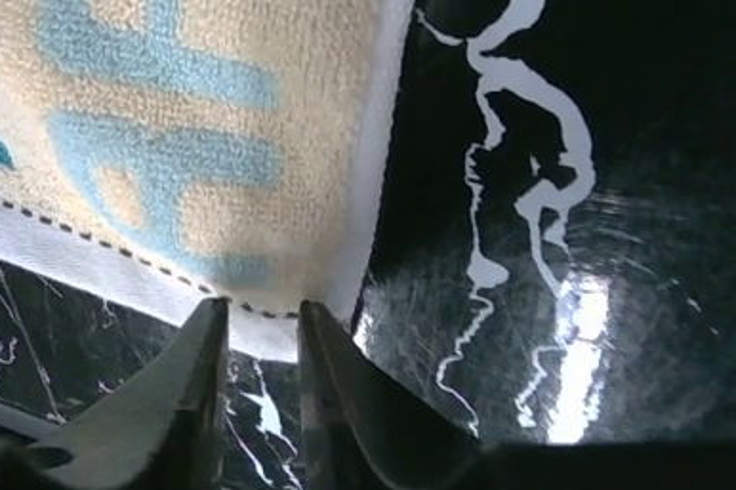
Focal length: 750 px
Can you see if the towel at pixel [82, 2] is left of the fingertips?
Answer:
yes
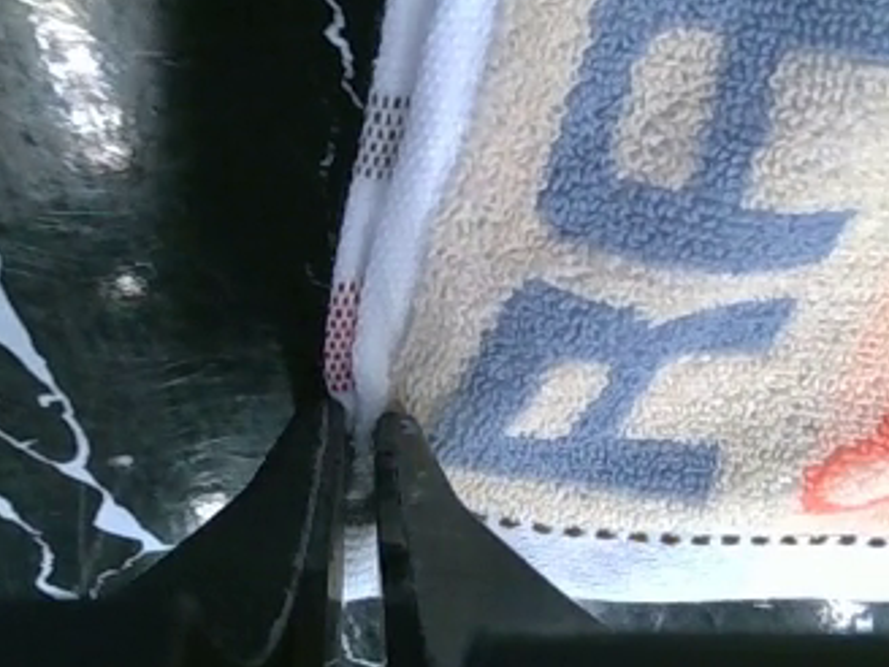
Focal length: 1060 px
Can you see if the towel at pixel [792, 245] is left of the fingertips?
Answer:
no
